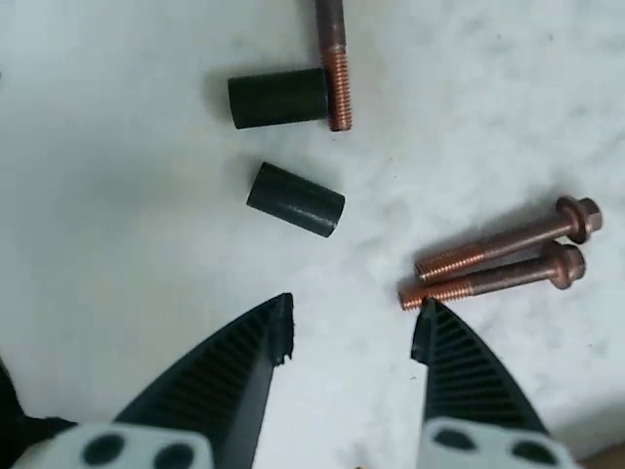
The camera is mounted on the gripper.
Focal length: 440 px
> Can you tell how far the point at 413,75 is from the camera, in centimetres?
Depth: 17.0 cm.
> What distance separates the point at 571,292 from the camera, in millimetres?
That's 197 mm.
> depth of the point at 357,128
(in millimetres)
173 mm.
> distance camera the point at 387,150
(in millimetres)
175 mm.
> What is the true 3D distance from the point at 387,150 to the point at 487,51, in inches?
~2.1 in
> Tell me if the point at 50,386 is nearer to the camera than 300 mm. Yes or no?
Yes.
